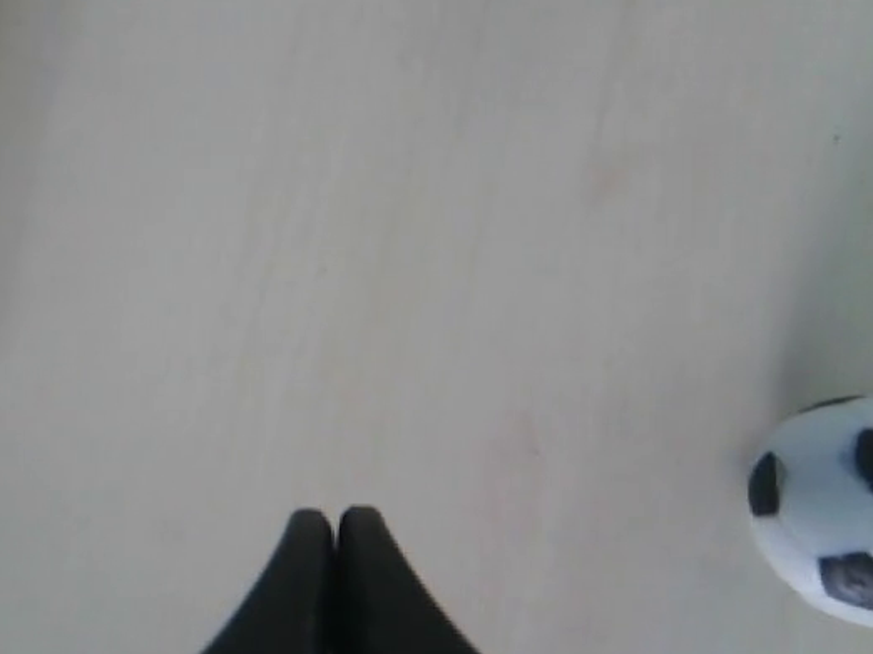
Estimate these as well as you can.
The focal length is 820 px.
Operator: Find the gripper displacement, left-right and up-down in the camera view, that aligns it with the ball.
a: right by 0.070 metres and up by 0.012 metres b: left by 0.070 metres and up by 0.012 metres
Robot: a
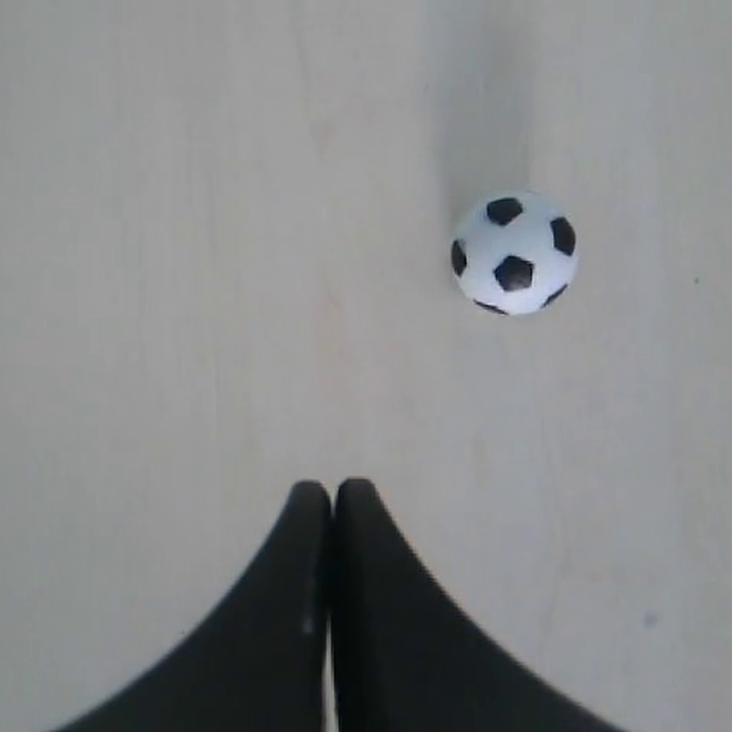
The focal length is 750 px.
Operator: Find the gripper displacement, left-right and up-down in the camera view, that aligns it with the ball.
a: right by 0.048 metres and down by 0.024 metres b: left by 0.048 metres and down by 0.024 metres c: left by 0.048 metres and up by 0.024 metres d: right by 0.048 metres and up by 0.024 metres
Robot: d
